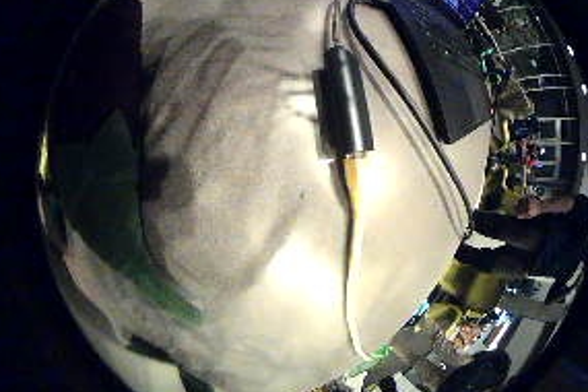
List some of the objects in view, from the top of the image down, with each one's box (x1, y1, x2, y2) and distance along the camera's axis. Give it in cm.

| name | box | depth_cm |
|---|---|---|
| black cylindrical adapter | [324, 45, 373, 157] | 7.6 |
| white cable | [342, 157, 373, 361] | 8.4 |

